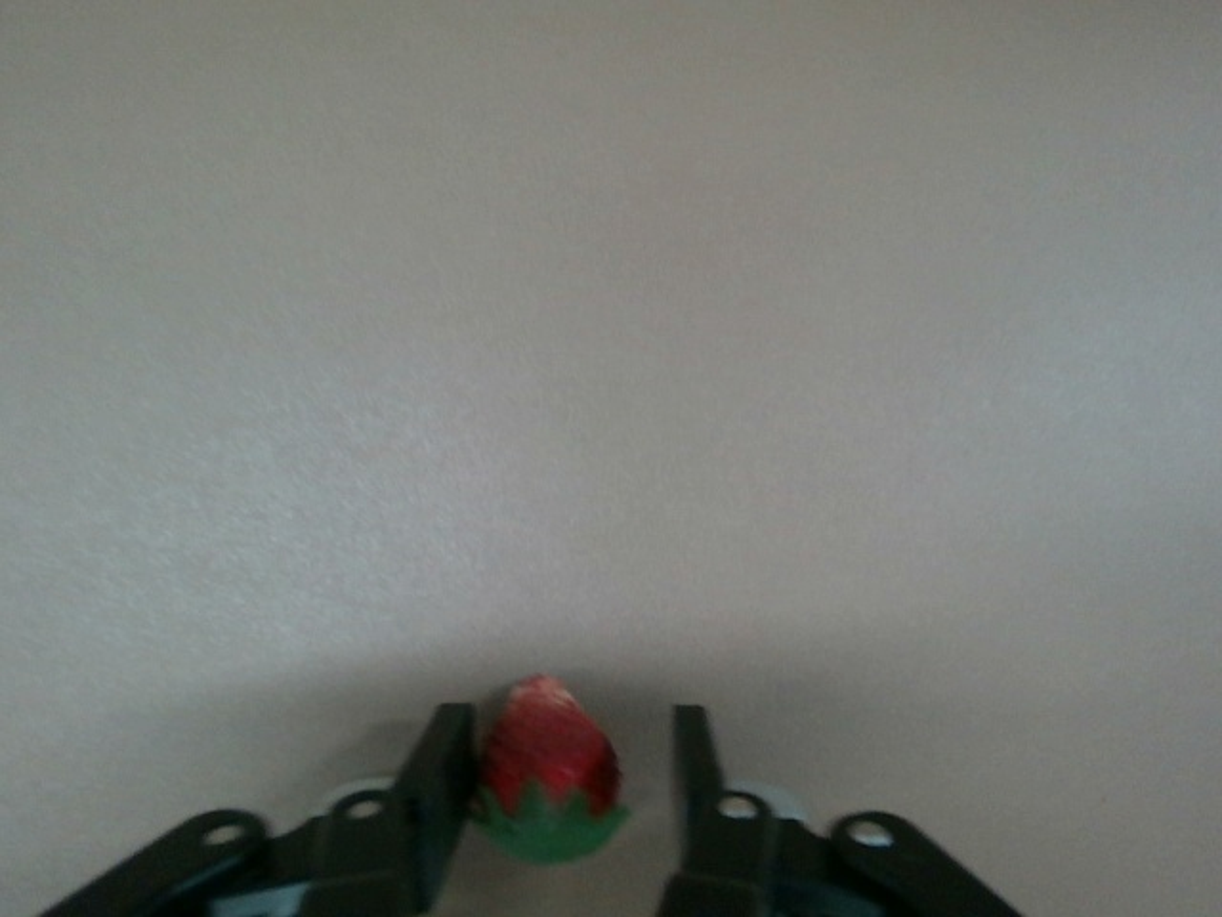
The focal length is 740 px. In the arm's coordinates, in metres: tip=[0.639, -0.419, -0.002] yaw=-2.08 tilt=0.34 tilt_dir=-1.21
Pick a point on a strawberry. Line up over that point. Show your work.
Strawberry: at (548, 768)
Spot straight below the gripper: (570, 746)
Gap right in the picture ~ -0.007 m
Gap up in the picture ~ 0.001 m
Picture right, in the arm's axes = (cos(yaw), sin(yaw)) = (cos(-2.08), sin(-2.08)) = (-0.487, -0.873)
Picture up, in the arm's axes = (-sin(yaw), cos(yaw)) = (0.873, -0.487)
Move = gap right * picture right + gap up * picture up = -0.007 * (-0.487, -0.873) + 0.001 * (0.873, -0.487) = (0.004, 0.006) m
Target = tip + move = (0.639, -0.419) + (0.004, 0.006) = (0.643, -0.413) m
Distance to move = sqrt(0.004**2 + 0.006**2) = 0.007 m
Lined up before the move (within 0.02 m)? 0.007 < 0.02, so yes
